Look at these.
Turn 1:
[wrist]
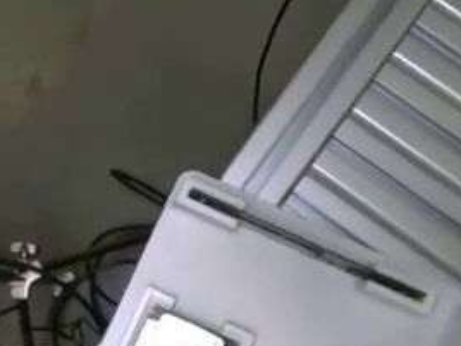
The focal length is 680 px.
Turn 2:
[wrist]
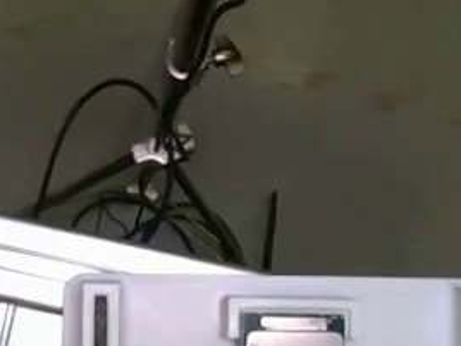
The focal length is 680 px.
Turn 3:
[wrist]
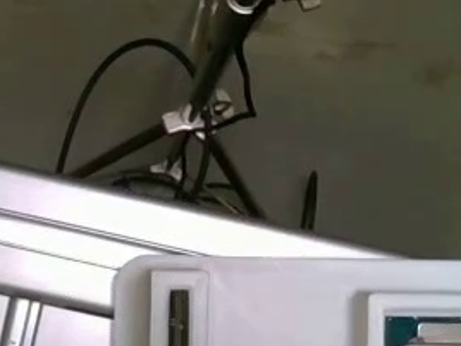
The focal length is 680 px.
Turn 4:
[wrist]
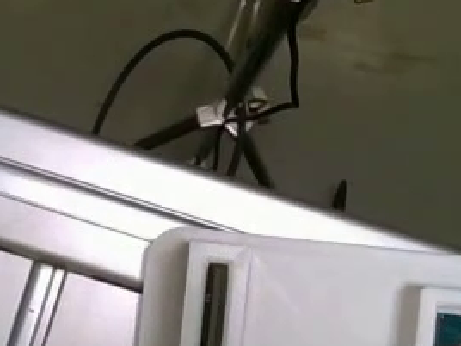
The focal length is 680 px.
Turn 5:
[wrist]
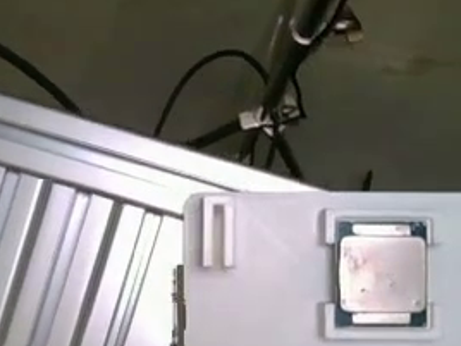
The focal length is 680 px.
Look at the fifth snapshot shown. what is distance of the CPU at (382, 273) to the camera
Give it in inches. Around 14 in.
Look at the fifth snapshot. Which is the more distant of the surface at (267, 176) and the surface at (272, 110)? The surface at (272, 110), it's more distant.
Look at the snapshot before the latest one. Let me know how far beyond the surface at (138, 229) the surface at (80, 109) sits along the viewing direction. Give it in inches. 34 in more distance.
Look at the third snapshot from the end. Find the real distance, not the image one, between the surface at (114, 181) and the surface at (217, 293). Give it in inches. Roughly 32 in.
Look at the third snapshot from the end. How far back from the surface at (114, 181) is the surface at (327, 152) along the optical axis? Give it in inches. Close to 6 in.
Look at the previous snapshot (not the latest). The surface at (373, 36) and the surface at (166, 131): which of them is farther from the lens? It's the surface at (373, 36).
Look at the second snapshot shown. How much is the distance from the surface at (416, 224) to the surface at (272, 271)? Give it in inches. My estimate is 11 in.
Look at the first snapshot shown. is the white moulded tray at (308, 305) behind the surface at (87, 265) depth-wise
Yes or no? No.
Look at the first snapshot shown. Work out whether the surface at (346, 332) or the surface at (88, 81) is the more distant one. The surface at (88, 81) is deeper.
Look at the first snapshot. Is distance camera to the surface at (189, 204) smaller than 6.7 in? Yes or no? No.
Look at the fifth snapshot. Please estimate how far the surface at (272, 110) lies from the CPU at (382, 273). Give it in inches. Around 20 in, point to point.
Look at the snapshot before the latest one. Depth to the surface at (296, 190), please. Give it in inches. 43 in or so.
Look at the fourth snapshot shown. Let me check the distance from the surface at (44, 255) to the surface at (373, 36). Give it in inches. Roughly 41 in in a straight line.
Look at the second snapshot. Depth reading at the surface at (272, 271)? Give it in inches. It's 47 in away.
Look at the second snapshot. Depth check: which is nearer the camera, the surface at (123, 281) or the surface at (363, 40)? The surface at (123, 281) is closest.
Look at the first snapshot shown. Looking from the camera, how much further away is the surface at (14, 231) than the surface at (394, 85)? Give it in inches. Something like 32 in.
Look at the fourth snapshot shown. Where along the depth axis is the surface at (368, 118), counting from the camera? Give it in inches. 45 in or so.
